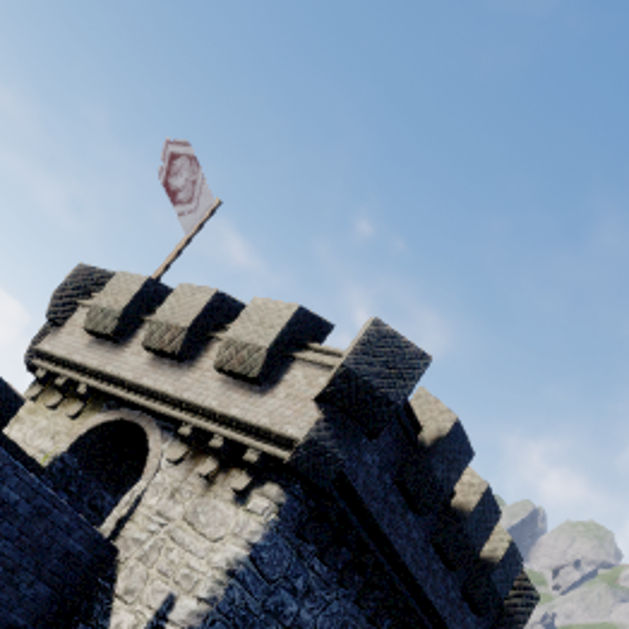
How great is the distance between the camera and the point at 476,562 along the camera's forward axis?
61.7ft

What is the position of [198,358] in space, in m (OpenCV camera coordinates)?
(-2.63, 1.06, 17.00)

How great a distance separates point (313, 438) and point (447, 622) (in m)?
7.61

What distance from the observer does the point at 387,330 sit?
14720mm

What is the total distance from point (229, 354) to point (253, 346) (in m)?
0.63

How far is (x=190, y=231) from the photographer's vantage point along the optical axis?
2286cm

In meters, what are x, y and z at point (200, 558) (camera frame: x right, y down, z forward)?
(-2.12, 4.55, 13.60)

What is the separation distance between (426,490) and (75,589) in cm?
732

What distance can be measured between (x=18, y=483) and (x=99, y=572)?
2832mm

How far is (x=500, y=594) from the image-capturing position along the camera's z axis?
752 inches

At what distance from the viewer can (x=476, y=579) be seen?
18569mm

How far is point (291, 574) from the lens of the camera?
1425 centimetres

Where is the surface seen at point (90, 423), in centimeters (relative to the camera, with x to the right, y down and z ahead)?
(-537, 263, 1766)

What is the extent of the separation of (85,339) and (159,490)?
231 inches

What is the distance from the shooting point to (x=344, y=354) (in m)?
15.1

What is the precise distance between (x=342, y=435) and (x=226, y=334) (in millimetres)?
3721

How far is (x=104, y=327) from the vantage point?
18891 millimetres

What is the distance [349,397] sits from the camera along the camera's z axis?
46.6 feet
